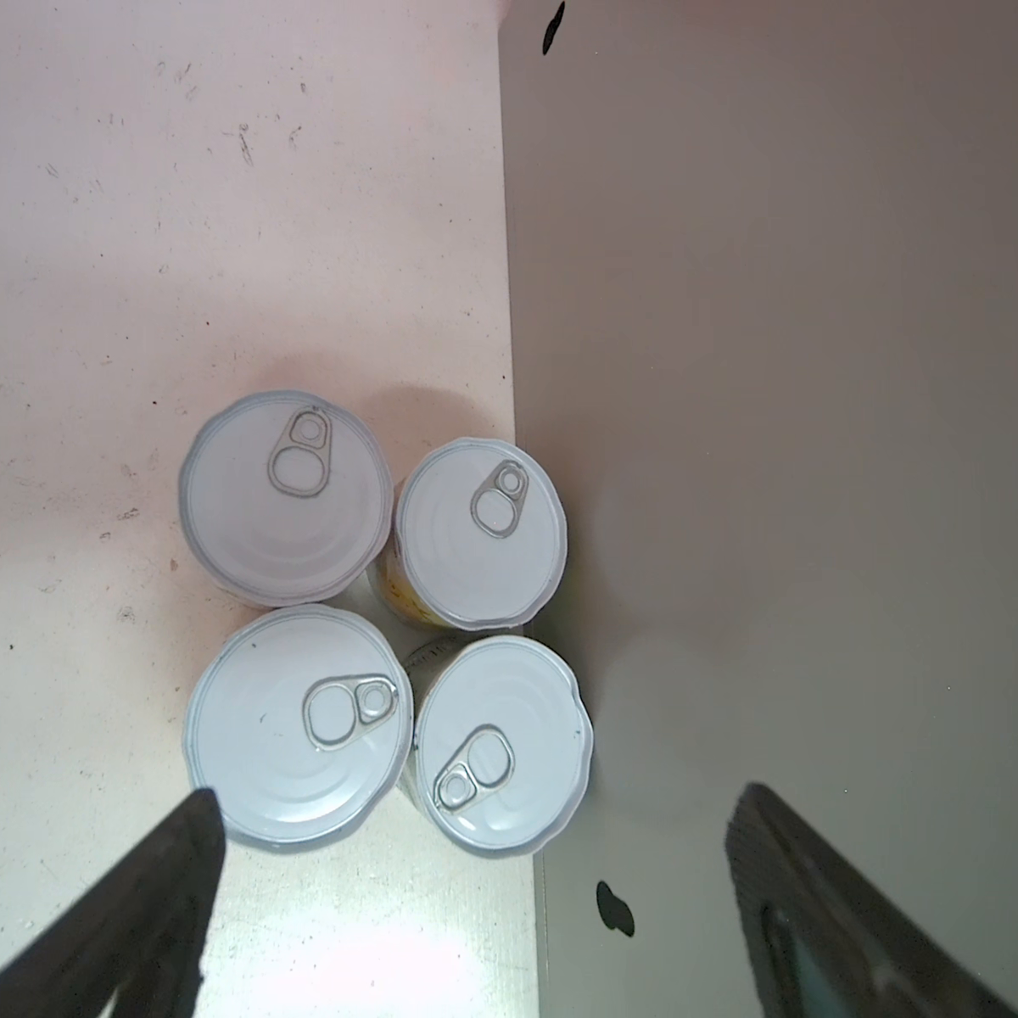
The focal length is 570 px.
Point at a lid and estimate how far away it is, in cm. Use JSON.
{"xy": [302, 697], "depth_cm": 19.5}
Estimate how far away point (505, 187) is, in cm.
35.1
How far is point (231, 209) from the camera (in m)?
0.284
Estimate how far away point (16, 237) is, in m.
0.246
